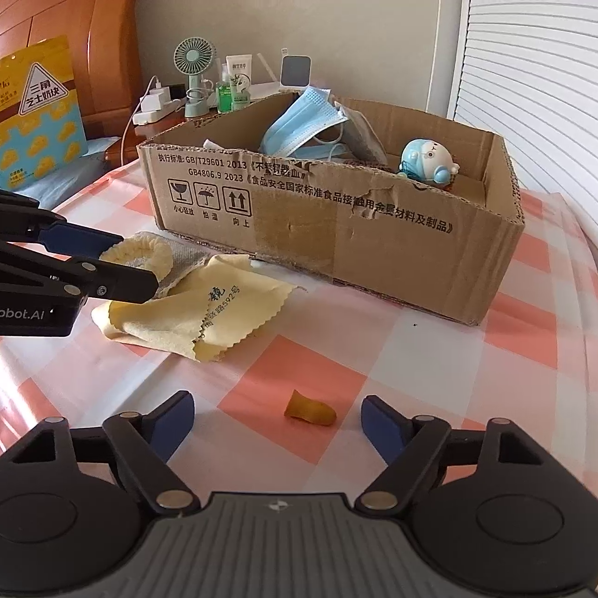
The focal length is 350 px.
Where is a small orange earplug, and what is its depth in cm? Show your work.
Position in the image: (310, 408)
Edge pixels: (287, 402), (334, 422)
Apparent span = √((334 − 287)² + (422 − 402)²) = 51 px
Actual span ≈ 2.4 cm
Depth = focal length × actual span ÷ apparent span = 350 × 2.4 ÷ 51 = 16.5 cm
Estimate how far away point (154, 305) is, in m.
0.19
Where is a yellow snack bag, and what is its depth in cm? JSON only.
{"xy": [26, 116], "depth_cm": 49.3}
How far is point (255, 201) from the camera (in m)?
0.20
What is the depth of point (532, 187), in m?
0.43
